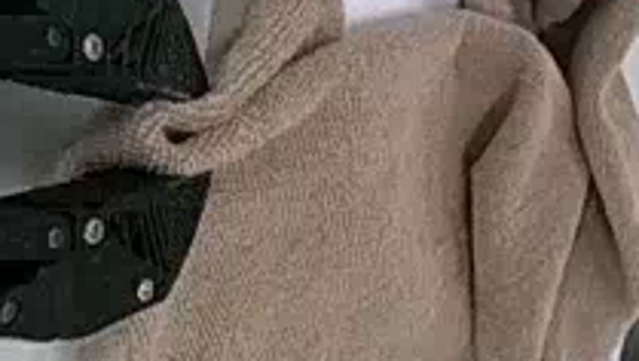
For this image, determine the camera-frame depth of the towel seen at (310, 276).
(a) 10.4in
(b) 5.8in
a
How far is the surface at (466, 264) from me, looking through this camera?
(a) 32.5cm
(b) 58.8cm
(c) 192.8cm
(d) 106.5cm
a
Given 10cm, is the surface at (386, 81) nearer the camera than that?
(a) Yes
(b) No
b
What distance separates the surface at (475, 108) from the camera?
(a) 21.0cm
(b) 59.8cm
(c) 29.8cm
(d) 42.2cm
c
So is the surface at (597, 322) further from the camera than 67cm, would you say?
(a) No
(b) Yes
a
